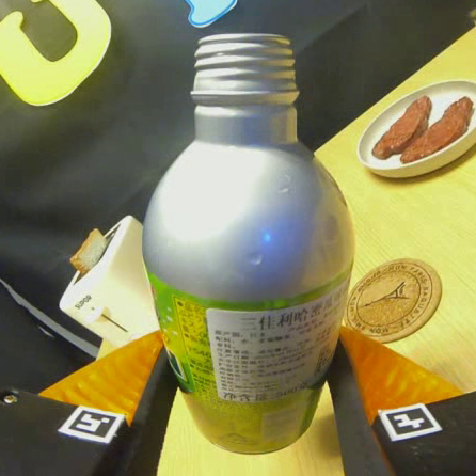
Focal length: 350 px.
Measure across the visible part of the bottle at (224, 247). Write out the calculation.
Real size ~ 5.6 cm
Opposite edges: (146, 266), (349, 219)
Size in the image = sqrt((349 - 146)**2 + (266 - 219)**2) = 208 px
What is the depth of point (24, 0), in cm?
54.0
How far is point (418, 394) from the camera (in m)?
0.080
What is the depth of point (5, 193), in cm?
66.8
